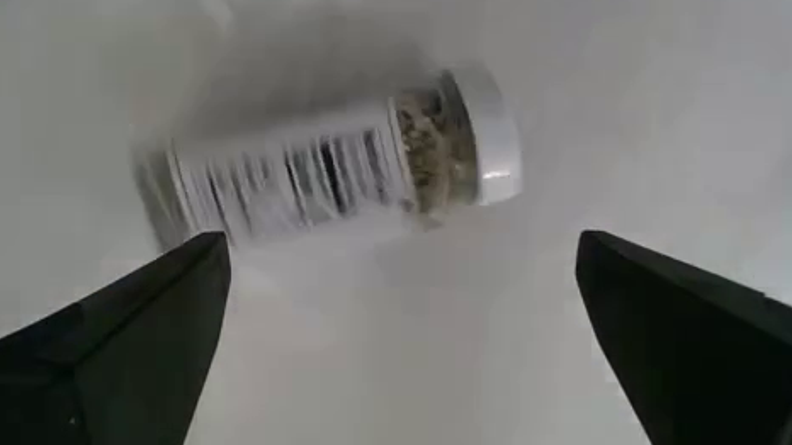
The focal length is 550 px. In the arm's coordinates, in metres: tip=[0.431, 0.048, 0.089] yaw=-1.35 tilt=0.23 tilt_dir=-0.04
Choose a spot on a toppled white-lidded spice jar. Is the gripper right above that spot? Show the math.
Toppled white-lidded spice jar: at (332, 170)
Where the gripper would land: (385, 203)
Offset right in the image ≈ -0.015 m
Offset up in the image ≈ 0.010 m
Image right, in the arm's axes = (cos(yaw), sin(yaw)) = (cos(-1.35), sin(-1.35)) = (0.219, -0.976)
Image up, in the arm's axes = (-sin(yaw), cos(yaw)) = (0.976, 0.219)
Move = offset right × image right + offset up × image up = -0.015 × (0.219, -0.976) + 0.010 × (0.976, 0.219) = (0.006, 0.017) m
Target = tip + move = (0.431, 0.048) + (0.006, 0.017) = (0.437, 0.065) m
Length of the move = √(0.006² + 0.017²) = 0.018 m
Lined up (within 0.02 m)? 0.018 < 0.02, so yes
